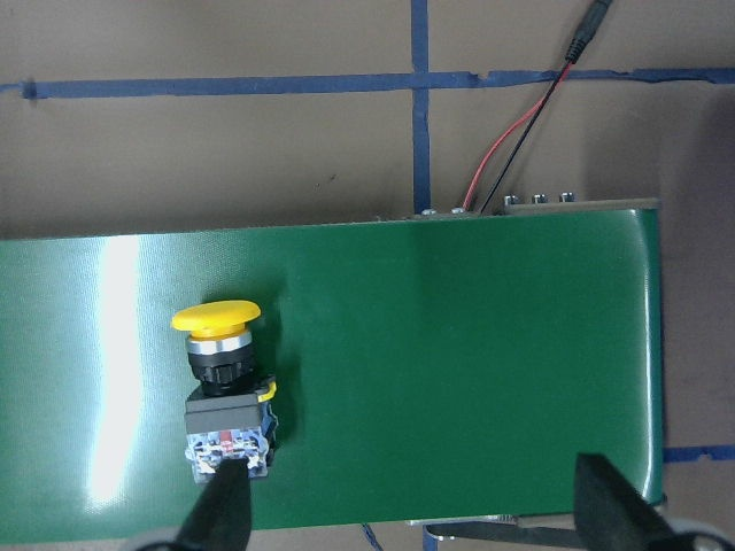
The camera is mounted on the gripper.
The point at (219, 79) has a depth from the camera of 0.33 metres.
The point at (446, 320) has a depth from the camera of 0.27 metres.
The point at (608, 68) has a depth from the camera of 0.33 metres.
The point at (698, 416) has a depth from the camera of 0.34 metres.
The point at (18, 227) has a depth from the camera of 0.33 metres.
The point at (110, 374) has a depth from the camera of 0.26 metres.
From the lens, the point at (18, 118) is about 0.32 metres away.
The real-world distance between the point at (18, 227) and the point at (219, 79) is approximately 0.15 metres.
